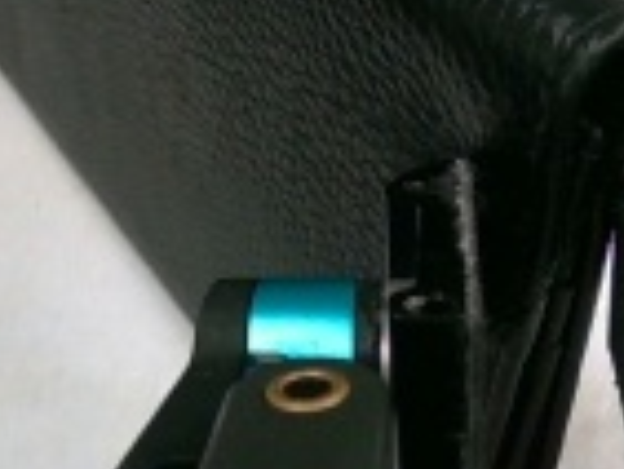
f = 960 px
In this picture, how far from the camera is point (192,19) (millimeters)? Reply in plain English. Point (192,19) appears at a camera distance of 152 millimeters.
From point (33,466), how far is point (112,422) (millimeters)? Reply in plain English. The real-world distance between point (33,466) and point (112,422) is approximately 15 millimeters.
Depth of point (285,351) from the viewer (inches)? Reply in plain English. Point (285,351) lies at roughly 3.5 inches from the camera.
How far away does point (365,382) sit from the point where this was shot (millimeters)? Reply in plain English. In camera coordinates, point (365,382) has a depth of 75 millimeters.
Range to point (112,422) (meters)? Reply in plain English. Relative to the camera, point (112,422) sits at a depth of 0.184 meters.
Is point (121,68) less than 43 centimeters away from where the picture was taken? yes
